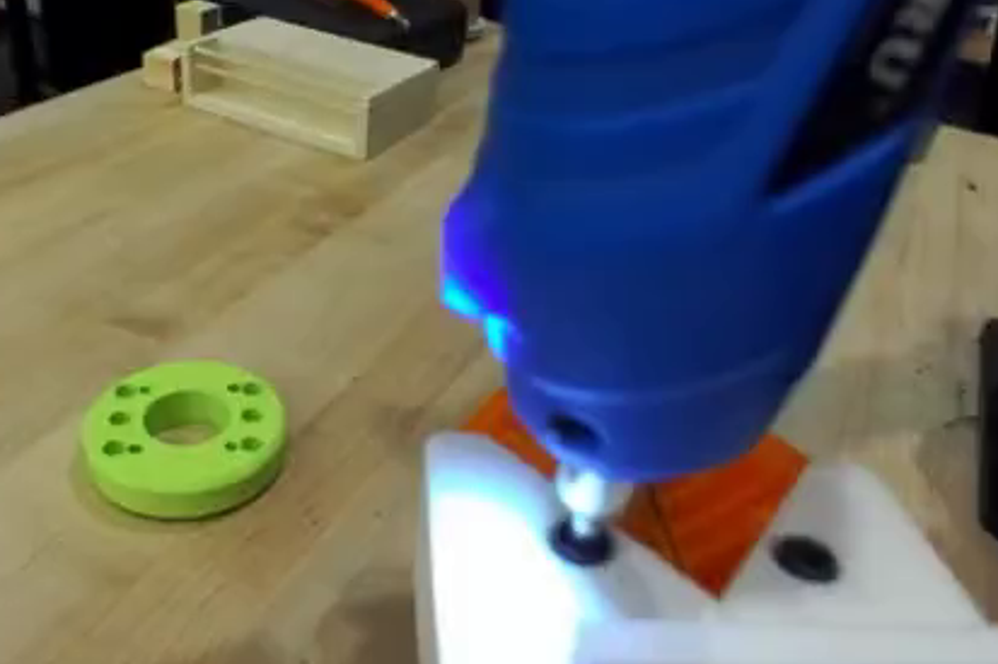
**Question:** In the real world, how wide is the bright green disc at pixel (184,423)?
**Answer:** 86 mm.

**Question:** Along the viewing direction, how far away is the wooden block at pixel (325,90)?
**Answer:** 677 mm.

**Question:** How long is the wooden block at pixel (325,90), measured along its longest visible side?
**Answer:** 212 mm.

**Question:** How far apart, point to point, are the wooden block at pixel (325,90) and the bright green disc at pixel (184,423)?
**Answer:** 351 mm.

